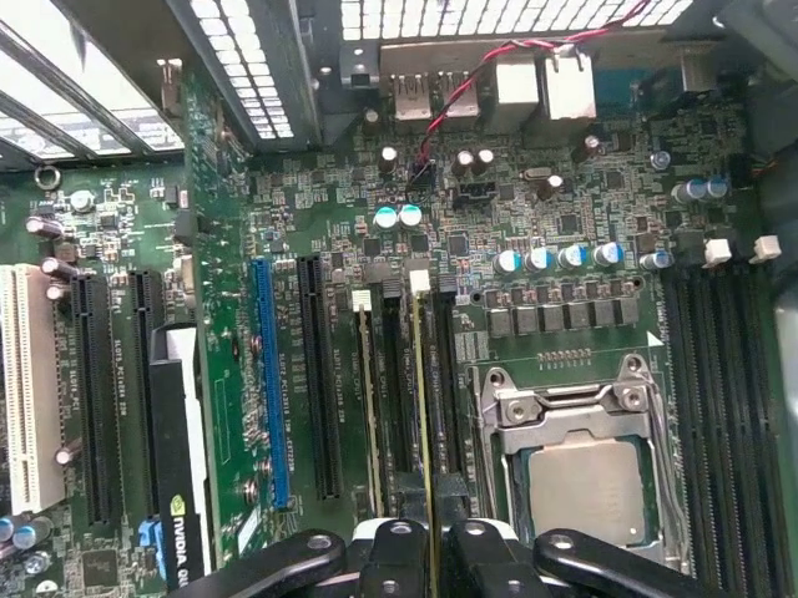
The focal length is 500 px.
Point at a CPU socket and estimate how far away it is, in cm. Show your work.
Position in the image: (587, 480)
Edge pixels: (485, 478), (671, 460)
Size in the image = sqrt((671 - 485)**2 + (478 - 460)**2) = 187 px
True size ~ 7.5 cm
Depth = focal length * true size / size in the image = 500 * 7.5 / 187 = 20.1 cm
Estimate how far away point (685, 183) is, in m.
0.196
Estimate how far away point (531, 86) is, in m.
0.172
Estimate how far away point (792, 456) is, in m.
0.199
